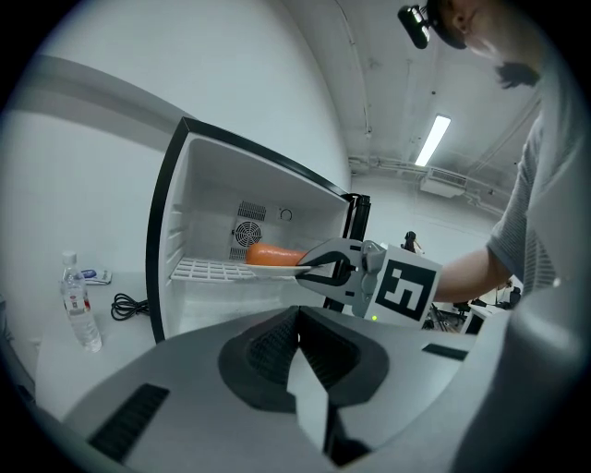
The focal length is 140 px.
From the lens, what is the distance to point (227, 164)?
0.240 meters

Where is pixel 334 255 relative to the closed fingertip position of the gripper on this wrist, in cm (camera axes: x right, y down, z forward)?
(5.1, -2.5, 9.6)

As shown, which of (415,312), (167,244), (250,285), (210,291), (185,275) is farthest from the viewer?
(250,285)

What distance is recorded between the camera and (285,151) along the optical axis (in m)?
1.054

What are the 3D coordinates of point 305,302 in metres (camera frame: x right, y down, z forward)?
(0.030, 0.216, 0.428)

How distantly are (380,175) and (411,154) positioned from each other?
1054 mm

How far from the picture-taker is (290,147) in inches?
43.14

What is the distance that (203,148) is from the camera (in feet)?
0.590

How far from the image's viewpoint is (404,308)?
4.32 inches

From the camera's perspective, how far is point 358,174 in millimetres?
3418

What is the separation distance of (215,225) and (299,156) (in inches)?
46.74

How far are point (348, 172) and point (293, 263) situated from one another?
11.529 feet

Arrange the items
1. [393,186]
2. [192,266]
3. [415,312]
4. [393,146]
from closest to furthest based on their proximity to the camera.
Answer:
[415,312]
[192,266]
[393,146]
[393,186]

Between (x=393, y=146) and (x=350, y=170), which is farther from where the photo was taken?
(x=350, y=170)

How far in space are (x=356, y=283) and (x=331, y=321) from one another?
11.4 centimetres

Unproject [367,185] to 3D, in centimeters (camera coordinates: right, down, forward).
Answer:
(190.8, -136.4, 333.1)

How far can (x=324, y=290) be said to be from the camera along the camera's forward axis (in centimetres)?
20.1

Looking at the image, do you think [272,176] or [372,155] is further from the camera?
[372,155]

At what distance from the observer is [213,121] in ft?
1.644

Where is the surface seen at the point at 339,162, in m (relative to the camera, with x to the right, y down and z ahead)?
(0.800, -1.378, 2.332)

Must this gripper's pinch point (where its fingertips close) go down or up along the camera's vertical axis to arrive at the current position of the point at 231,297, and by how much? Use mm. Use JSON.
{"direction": "down", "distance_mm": 153}

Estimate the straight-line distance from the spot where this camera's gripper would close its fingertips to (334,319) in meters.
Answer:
0.031

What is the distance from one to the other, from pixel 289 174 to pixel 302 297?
0.377m

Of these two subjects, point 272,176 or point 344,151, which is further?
point 344,151

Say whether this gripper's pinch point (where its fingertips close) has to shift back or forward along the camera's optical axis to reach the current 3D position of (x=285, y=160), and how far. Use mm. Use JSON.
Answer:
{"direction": "forward", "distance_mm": 132}

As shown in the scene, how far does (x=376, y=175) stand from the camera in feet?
10.648

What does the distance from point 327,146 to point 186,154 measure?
206.1 centimetres
